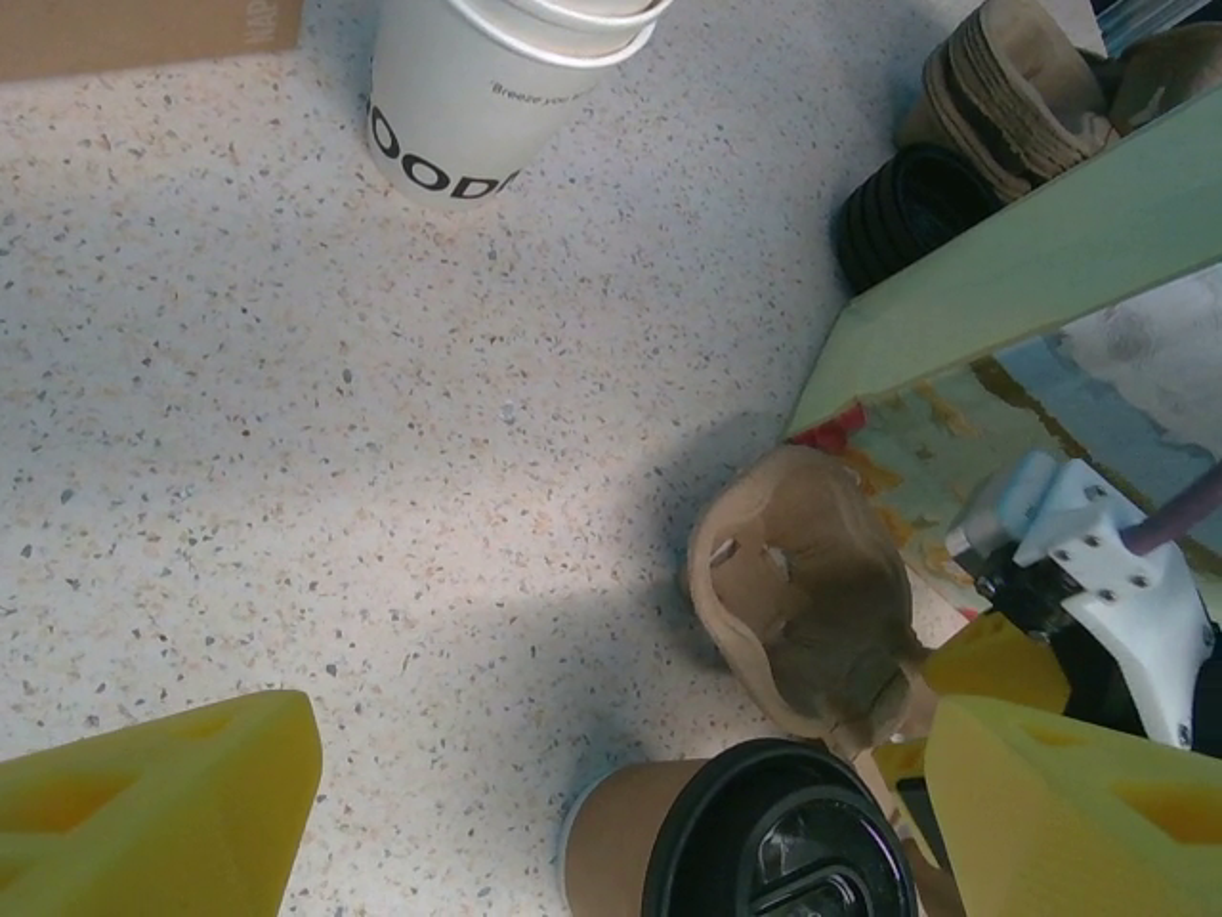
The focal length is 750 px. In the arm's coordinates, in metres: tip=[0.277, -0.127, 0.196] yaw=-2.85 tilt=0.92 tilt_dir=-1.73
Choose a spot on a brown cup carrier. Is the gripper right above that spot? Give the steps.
Brown cup carrier: at (795, 568)
Where the gripper would land: (348, 711)
Error right in the picture ≈ 0.190 m
Error up in the picture ≈ 0.064 m
Picture right, in the arm's axes = (cos(yaw), sin(yaw)) = (cos(-2.85), sin(-2.85)) = (-0.958, -0.287)
Picture up, in the arm's axes = (-sin(yaw), cos(yaw)) = (0.287, -0.958)
Move = error right * picture right + error up * picture up = 0.190 * (-0.958, -0.287) + 0.064 * (0.287, -0.958) = (-0.164, -0.116) m
Target = tip + move = (0.277, -0.127) + (-0.164, -0.116) = (0.113, -0.243) m
Length of the move = sqrt((-0.164)^2 + (-0.116)^2) = 0.201 m
Lined up (within 0.02 m)? 0.201 >= 0.02, so no
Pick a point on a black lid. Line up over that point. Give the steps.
Black lid: at (774, 831)
Where the gripper would land: (348, 711)
Error right in the picture ≈ 0.093 m
Error up in the picture ≈ -0.029 m
Picture right, in the arm's axes = (cos(yaw), sin(yaw)) = (cos(-2.85), sin(-2.85)) = (-0.958, -0.287)
Picture up, in the arm's axes = (-sin(yaw), cos(yaw)) = (0.287, -0.958)
Move = error right * picture right + error up * picture up = 0.093 * (-0.958, -0.287) + (-0.029) * (0.287, -0.958) = (-0.097, 0.001) m
Target = tip + move = (0.277, -0.127) + (-0.097, 0.001) = (0.180, -0.126) m
Length of the move = sqrt((-0.097)^2 + 0.001^2) = 0.097 m
Lined up already (within 0.02 m)? 0.097 >= 0.02, so no
